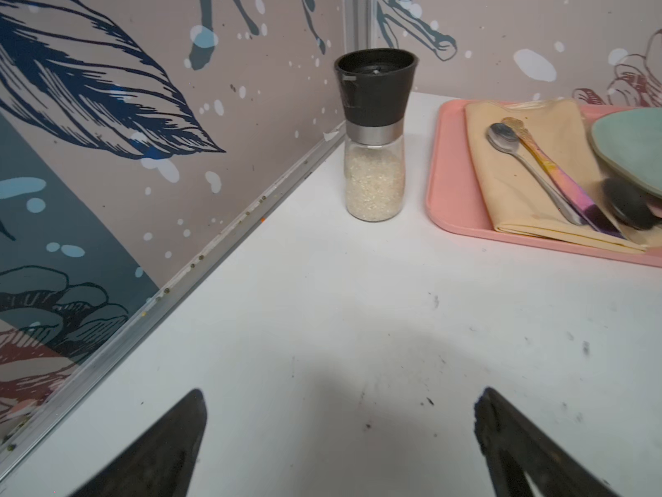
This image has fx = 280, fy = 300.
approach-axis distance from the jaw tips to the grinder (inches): 7.0
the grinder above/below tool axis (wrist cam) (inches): up: 2.2
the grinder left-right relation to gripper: right
